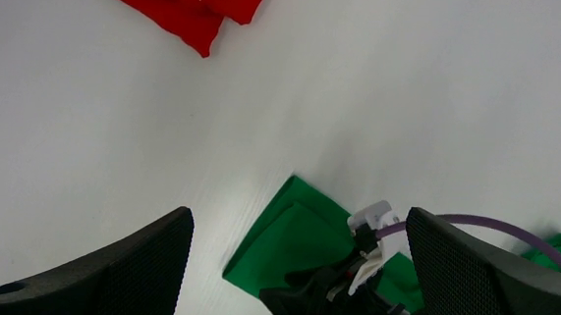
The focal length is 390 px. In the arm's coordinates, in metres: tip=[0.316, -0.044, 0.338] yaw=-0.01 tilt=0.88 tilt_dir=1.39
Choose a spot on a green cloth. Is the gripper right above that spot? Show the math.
Green cloth: at (301, 233)
Going straight down, the gripper lands at: (247, 183)
Gap right in the picture ≈ 0.066 m
Gap up in the picture ≈ -0.061 m
Picture right, in the arm's axes = (cos(yaw), sin(yaw)) = (cos(-0.01), sin(-0.01)) = (1.000, -0.010)
Picture up, in the arm's axes = (-sin(yaw), cos(yaw)) = (0.010, 1.000)
Move = gap right × picture right + gap up × picture up = 0.066 × (1.000, -0.010) + (-0.061) × (0.010, 1.000) = (0.065, -0.062) m
Target = tip + move = (0.316, -0.044) + (0.065, -0.062) = (0.381, -0.106) m
Distance to move = √(0.065² + (-0.062)²) = 0.090 m
Lined up (within 0.02 m)? 0.090 ≥ 0.02, so no
